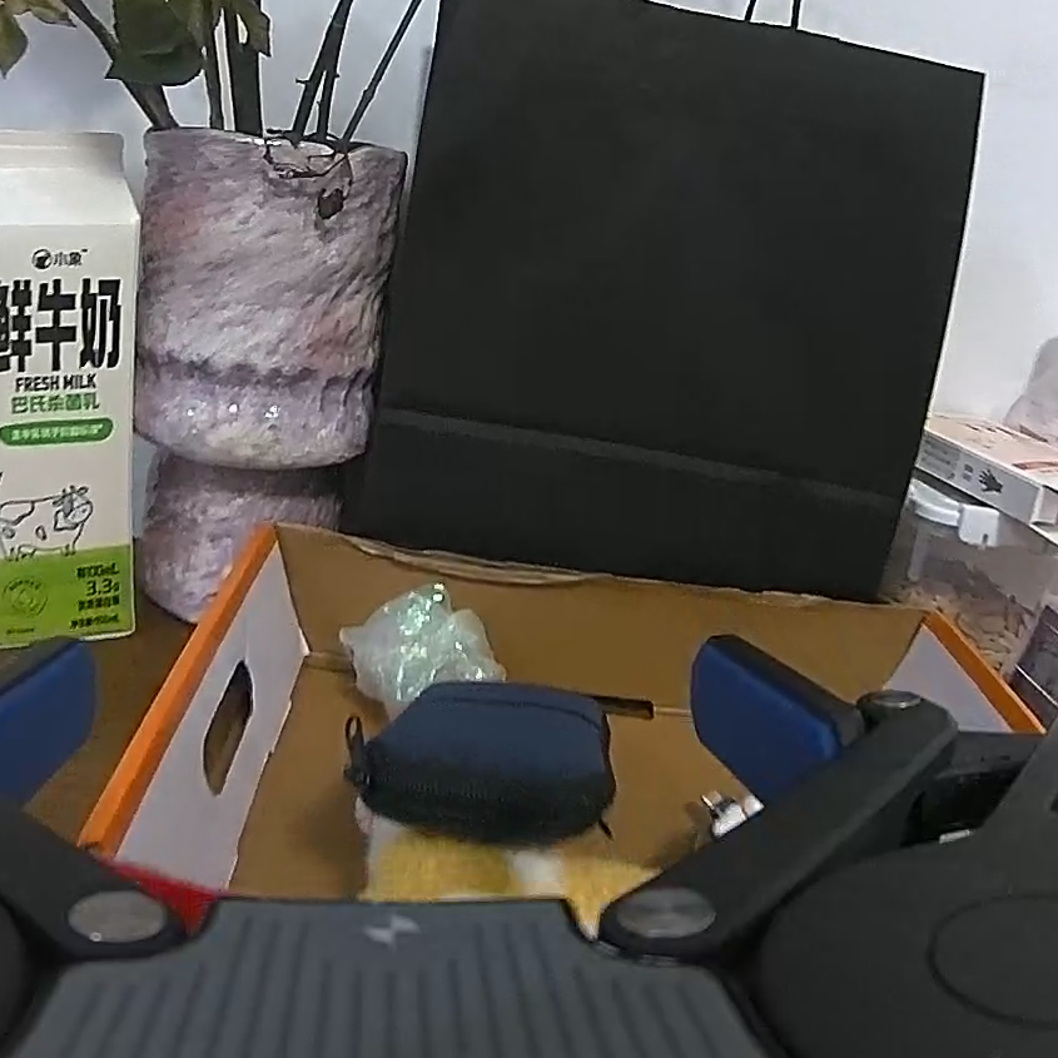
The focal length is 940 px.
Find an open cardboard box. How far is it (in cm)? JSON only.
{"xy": [600, 600], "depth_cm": 40.7}
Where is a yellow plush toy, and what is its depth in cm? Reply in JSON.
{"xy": [500, 875], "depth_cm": 22.6}
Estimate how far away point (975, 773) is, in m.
0.079
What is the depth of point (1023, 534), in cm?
37.6
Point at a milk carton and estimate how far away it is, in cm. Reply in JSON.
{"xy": [54, 407], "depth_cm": 38.0}
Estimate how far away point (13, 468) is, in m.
0.379
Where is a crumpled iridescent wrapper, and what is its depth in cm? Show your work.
Pixel: (418, 642)
Edges: (355, 676), (482, 623)
Size in pixels = sqrt((482 - 355)^2 + (676 - 623)^2) = 138 px
Physical size: about 5.8 cm
Depth = focal length * physical size / size in pixels = 940 * 5.8 / 138 = 39.5 cm
